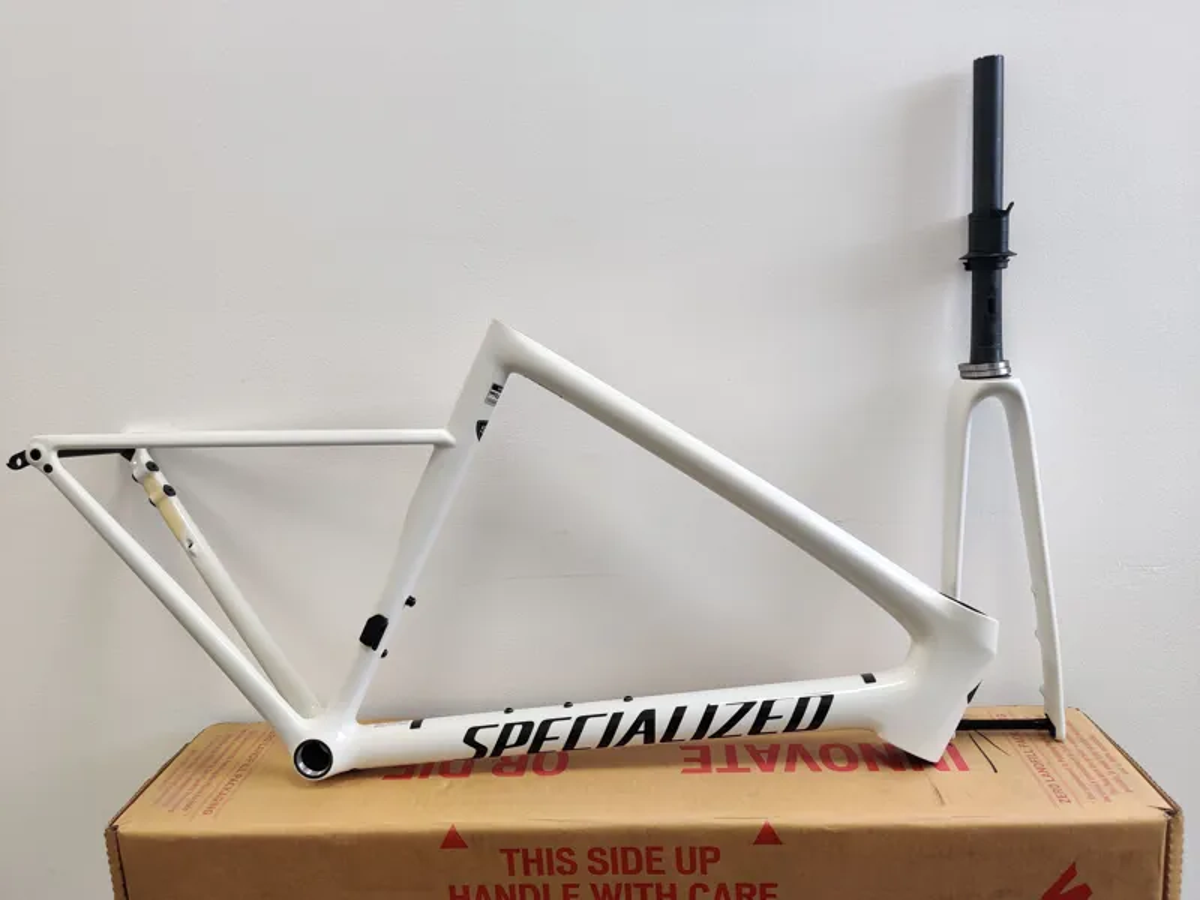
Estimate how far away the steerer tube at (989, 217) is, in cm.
89.9
